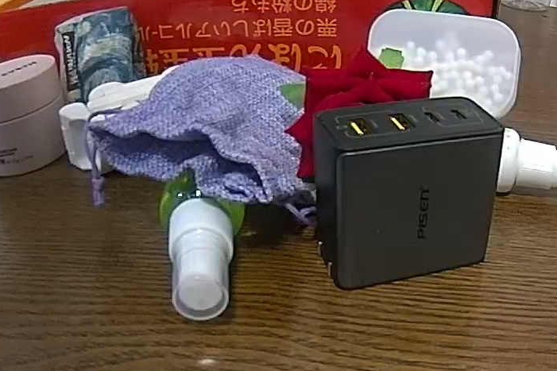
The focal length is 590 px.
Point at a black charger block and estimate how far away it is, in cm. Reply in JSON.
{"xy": [411, 200], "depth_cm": 18.5}
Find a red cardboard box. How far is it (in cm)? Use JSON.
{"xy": [234, 26], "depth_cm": 30.6}
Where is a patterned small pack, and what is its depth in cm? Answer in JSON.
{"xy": [98, 45], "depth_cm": 28.7}
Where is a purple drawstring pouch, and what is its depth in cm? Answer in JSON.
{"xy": [208, 129], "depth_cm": 19.8}
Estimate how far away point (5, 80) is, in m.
0.250
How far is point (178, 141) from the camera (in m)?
0.196
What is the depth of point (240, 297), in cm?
19.7
